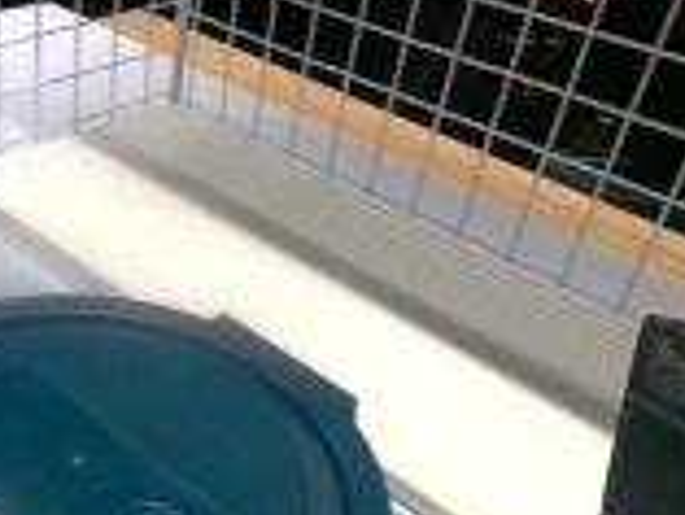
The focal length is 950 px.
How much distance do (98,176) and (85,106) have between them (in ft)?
0.322

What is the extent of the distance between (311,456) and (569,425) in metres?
0.153

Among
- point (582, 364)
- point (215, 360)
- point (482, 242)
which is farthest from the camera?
point (482, 242)

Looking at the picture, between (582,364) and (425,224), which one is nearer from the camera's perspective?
(582,364)

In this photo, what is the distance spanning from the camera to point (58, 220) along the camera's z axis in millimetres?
414

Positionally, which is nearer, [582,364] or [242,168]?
[582,364]

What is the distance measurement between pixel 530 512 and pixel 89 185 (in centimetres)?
24.8

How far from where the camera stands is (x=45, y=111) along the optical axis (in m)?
0.529

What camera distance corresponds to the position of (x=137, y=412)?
232mm

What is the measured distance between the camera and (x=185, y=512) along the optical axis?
0.679 ft

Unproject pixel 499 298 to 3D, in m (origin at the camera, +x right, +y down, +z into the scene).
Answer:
(0.063, 0.018, 0.426)

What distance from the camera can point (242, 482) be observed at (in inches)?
8.64

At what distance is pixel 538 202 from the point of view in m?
0.521

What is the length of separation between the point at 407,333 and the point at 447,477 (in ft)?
0.263

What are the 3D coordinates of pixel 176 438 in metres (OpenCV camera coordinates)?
(-0.040, 0.044, 0.227)

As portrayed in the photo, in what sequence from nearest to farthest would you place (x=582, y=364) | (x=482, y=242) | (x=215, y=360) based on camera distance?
1. (x=215, y=360)
2. (x=582, y=364)
3. (x=482, y=242)

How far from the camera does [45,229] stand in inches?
15.93

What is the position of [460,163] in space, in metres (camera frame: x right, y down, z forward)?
(0.060, -0.050, 0.543)

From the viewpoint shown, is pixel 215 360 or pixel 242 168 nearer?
pixel 215 360

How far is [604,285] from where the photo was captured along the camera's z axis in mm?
460

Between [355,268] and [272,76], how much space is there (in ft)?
0.744

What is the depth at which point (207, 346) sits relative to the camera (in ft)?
0.859

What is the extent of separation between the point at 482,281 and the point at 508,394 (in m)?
0.077
